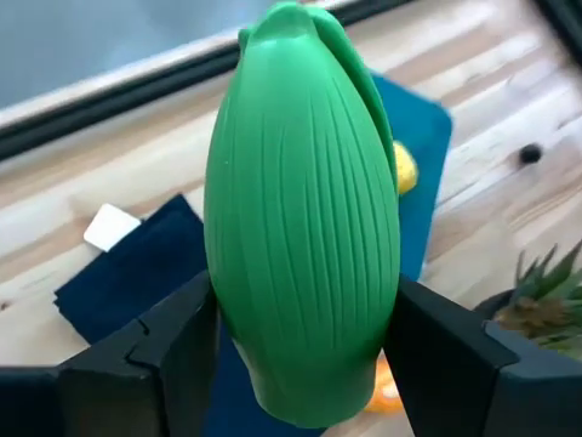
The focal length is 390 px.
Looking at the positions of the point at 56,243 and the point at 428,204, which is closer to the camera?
the point at 56,243

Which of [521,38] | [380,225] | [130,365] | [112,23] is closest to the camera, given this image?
[130,365]

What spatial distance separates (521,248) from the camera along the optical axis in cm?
45.7

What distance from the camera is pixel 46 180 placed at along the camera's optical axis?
326 mm

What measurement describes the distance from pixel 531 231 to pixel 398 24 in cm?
29.2

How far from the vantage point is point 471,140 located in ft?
1.560

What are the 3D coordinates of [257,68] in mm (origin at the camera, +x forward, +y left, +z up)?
(77, 7, 29)

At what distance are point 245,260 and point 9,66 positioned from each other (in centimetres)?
147.3

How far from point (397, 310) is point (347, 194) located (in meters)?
0.034

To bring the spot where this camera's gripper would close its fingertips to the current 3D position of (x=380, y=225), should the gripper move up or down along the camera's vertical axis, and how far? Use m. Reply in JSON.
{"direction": "up", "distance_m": 0.019}

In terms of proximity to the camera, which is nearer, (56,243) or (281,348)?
(281,348)

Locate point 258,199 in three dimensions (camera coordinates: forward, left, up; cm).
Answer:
(7.5, 0.6, 0.4)

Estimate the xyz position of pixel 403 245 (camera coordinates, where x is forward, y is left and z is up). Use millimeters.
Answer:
(364, -101, -25)

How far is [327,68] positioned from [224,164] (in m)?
0.028

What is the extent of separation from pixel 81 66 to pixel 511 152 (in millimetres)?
1278

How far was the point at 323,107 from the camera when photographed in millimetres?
74

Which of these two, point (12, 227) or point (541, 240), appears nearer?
point (12, 227)

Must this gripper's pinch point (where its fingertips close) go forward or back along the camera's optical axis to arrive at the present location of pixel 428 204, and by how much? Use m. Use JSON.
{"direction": "forward", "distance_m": 0.252}

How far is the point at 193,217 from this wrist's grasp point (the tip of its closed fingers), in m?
0.262

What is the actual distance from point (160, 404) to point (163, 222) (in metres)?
0.295

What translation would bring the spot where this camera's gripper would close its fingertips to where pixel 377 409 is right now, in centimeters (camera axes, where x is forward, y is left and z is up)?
(23.7, -7.2, -14.8)

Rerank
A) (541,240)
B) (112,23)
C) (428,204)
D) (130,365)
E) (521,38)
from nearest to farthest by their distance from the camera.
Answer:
1. (130,365)
2. (428,204)
3. (541,240)
4. (521,38)
5. (112,23)

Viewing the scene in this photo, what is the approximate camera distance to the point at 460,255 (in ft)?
1.412

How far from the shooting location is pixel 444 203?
44.1 cm

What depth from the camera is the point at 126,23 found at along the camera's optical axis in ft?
4.336

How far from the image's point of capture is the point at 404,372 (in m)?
0.091

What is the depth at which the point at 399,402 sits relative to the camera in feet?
1.114
